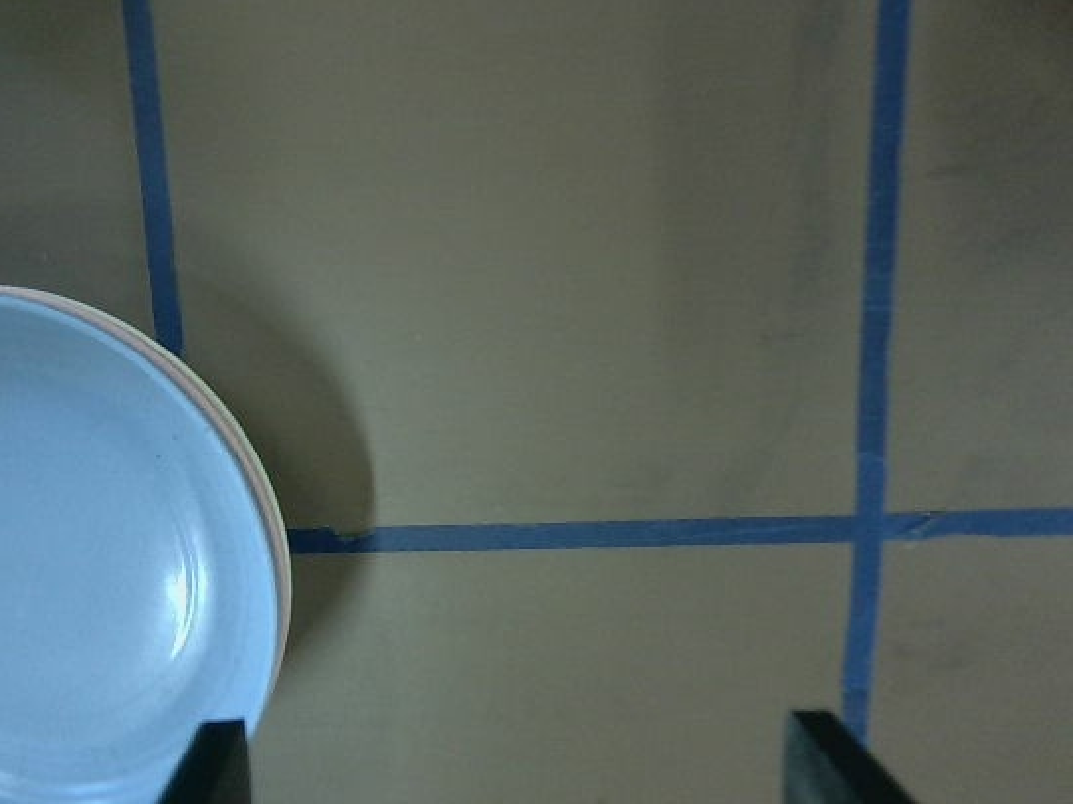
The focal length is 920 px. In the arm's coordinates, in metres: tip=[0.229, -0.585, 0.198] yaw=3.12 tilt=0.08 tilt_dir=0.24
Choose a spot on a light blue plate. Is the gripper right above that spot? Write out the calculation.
Light blue plate: pixel (46, 581)
Going straight down, the gripper lands at: (516, 495)
Offset right in the picture ≈ -0.185 m
Offset up in the picture ≈ -0.034 m
Picture right, in the arm's axes = (cos(yaw), sin(yaw)) = (cos(3.12), sin(3.12)) = (-1.000, 0.022)
Picture up, in the arm's axes = (-sin(yaw), cos(yaw)) = (-0.022, -1.000)
Move = offset right × picture right + offset up × picture up = -0.185 × (-1.000, 0.022) + (-0.034) × (-0.022, -1.000) = (0.186, 0.030) m
Target = tip + move = (0.229, -0.585) + (0.186, 0.030) = (0.415, -0.555) m
Length of the move = √(0.186² + 0.030²) = 0.188 m
Lined up (within 0.02 m)? 0.188 ≥ 0.02, so no
